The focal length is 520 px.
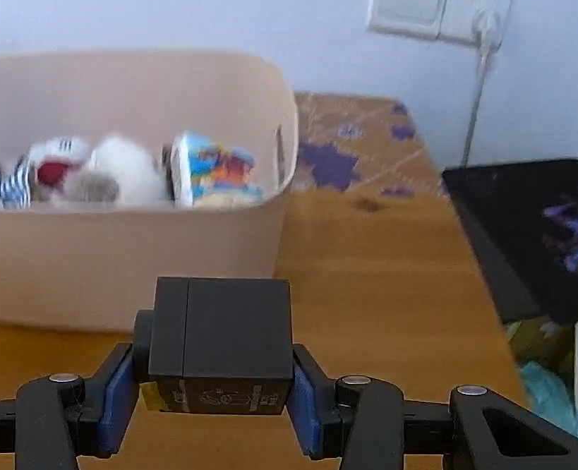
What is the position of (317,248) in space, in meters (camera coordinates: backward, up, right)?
(-0.406, -0.010, 0.022)

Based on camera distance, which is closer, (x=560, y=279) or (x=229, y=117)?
(x=229, y=117)

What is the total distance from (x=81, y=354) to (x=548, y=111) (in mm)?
629

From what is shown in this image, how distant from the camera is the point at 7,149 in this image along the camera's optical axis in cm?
41.5

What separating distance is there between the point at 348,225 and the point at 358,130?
159 mm

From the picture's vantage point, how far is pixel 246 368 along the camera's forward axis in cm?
11.0

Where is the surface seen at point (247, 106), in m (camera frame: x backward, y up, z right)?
(-0.407, 0.101, -0.031)

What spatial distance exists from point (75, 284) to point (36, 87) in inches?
8.28

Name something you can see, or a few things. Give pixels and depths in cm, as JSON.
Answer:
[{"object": "black box", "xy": [220, 339], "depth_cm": 11.4}]

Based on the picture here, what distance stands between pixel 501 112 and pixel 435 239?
0.305 metres

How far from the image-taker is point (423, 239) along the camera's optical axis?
0.425 m

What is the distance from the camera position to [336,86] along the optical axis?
603 millimetres

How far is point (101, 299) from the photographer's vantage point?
0.936 feet

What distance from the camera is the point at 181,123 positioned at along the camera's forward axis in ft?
1.388

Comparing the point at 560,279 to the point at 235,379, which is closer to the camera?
the point at 235,379

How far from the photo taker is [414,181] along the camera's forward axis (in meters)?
0.489

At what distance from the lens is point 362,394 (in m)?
0.093

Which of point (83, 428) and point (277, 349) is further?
point (277, 349)
